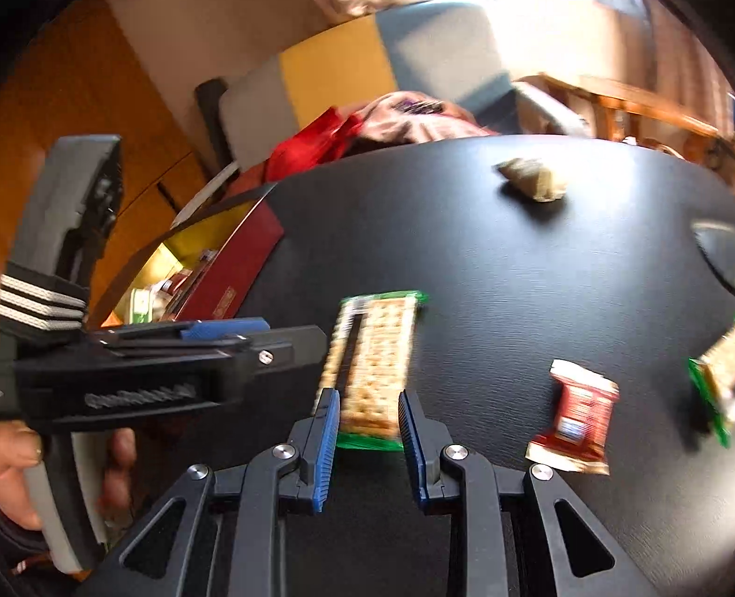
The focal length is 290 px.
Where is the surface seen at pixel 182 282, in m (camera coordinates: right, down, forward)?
(-0.228, -0.025, 0.302)

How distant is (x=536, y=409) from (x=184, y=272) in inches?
15.44

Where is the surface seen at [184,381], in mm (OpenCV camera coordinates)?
(-51, 22, 66)

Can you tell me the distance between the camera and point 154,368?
0.060m

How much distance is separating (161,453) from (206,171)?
1.774m

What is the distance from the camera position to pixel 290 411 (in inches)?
6.93

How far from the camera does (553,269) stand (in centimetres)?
18.0

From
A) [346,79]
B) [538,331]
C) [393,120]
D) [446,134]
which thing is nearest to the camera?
[538,331]

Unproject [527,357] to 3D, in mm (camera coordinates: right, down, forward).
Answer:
(94, 33, 147)

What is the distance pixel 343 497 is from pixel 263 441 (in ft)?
0.227

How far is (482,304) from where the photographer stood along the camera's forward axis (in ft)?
0.600

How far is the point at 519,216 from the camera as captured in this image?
0.229 m

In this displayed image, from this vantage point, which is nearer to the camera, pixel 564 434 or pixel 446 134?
pixel 564 434

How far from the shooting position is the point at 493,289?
0.616 feet

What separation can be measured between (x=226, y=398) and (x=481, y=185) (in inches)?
12.00

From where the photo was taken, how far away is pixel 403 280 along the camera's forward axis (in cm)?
22.2

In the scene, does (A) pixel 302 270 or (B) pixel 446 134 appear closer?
(A) pixel 302 270

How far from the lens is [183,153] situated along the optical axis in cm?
128.0

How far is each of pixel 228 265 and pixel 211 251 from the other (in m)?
0.091

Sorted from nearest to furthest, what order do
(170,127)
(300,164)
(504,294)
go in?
1. (504,294)
2. (300,164)
3. (170,127)

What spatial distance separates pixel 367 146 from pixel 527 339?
0.573m

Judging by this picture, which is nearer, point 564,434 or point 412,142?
point 564,434

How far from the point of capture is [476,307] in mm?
183
